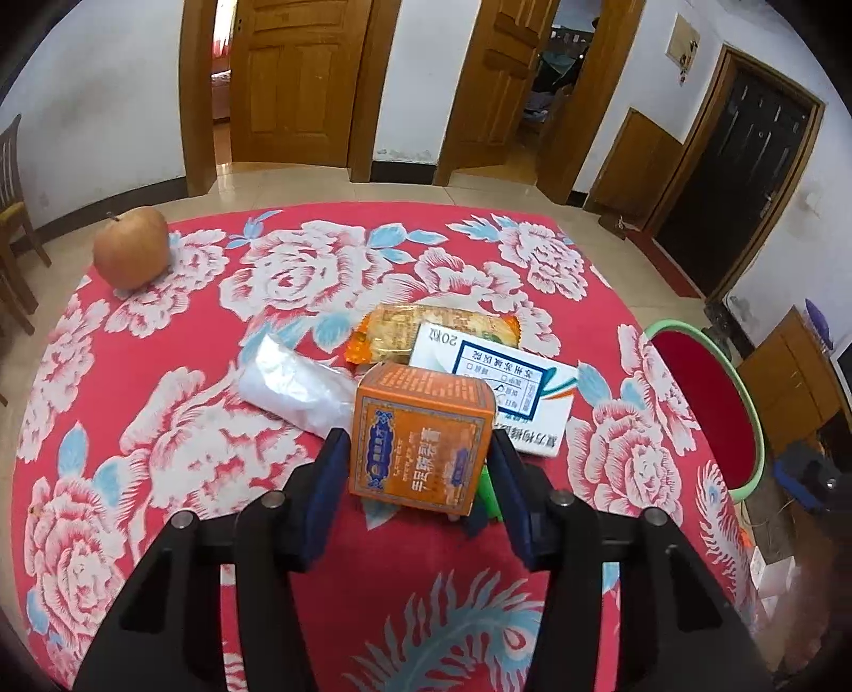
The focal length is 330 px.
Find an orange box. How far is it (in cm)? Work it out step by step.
Position in the image: (421, 426)
Opposite edges: (353, 425), (486, 450)
Size in the image = sqrt((486 - 353)**2 + (450 - 425)**2) = 135 px
Real size ~ 4.5 cm
Distance from the camera = focal length * real size / size in the image = 330 * 4.5 / 135 = 11.0 cm
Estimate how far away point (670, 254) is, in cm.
205.9
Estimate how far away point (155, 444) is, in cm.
12.7
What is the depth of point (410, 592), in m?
0.12
